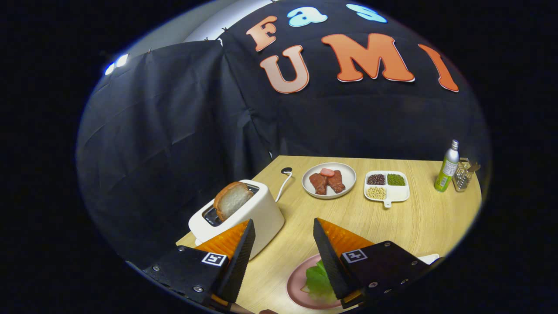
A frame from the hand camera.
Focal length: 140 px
Input: Looking at this photo, what's the depth of the round pale plate at (348, 185) (inches)? Answer in JSON.
Output: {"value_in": 17.5}
Input: How far is the white toaster at (256, 213) from where the picture was taken (inches)? Answer in JSON.
Output: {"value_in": 11.0}
Input: What is the distance between the camera and the white divided dish at (399, 193) (inches)? Answer in JSON.
Output: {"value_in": 12.4}
Input: Distance of pixel (373, 90) from the lens (inches)? Answer in JSON.
Output: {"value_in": 17.2}
